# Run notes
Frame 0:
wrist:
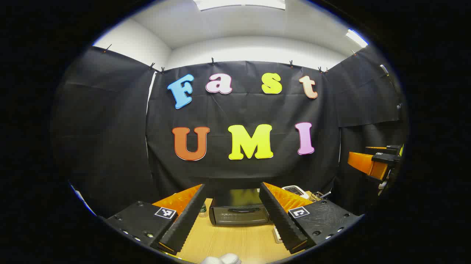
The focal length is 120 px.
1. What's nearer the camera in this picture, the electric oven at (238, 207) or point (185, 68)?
electric oven at (238, 207)
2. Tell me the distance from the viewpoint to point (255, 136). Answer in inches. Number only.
35.7
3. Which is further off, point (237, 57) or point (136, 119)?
point (237, 57)
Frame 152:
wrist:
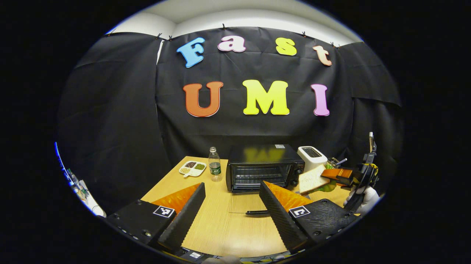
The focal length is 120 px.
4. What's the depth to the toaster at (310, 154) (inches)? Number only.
20.7
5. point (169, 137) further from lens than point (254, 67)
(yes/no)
yes
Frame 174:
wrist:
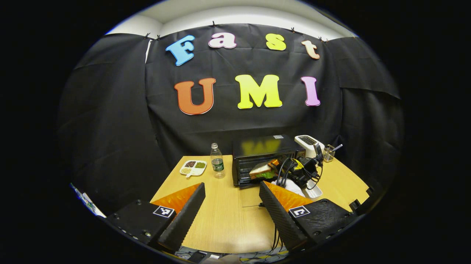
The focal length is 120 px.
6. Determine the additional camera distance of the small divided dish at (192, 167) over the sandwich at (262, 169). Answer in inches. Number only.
7.0
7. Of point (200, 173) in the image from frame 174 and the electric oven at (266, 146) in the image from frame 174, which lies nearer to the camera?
electric oven at (266, 146) in the image from frame 174
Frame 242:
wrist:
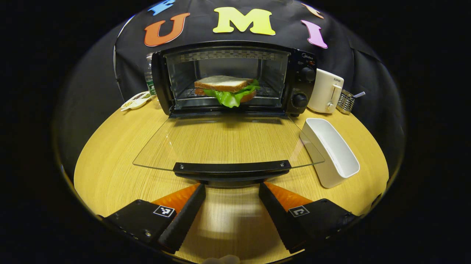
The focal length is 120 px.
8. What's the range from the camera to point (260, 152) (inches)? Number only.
7.6
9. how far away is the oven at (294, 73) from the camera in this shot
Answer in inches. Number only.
6.8
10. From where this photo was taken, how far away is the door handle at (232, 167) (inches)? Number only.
4.8
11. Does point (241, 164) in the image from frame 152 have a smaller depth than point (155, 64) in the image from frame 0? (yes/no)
yes
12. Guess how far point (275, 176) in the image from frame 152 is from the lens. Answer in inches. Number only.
21.3
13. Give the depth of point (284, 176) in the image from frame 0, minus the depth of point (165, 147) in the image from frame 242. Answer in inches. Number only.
24.7
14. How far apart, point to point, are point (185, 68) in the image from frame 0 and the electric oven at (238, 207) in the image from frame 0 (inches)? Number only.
53.6
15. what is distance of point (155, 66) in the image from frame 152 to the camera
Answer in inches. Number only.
25.9
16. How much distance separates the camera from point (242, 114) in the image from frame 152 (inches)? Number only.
33.1
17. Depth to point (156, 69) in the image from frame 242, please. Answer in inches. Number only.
6.3
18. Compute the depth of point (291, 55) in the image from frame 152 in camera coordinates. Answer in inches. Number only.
27.0
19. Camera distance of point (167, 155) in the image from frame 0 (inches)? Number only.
33.6
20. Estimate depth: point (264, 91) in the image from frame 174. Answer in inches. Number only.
32.4
